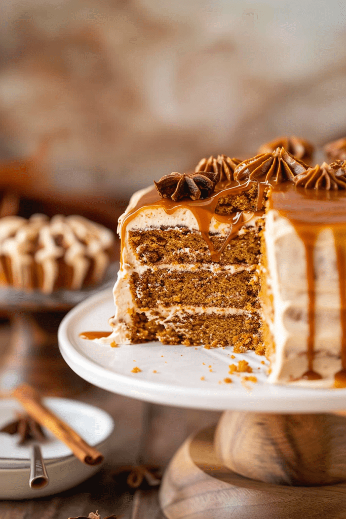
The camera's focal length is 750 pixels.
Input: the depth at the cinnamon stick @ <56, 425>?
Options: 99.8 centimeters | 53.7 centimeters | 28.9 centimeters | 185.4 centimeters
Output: 53.7 centimeters
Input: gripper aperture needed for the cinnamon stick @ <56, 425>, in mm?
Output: 12 millimeters.
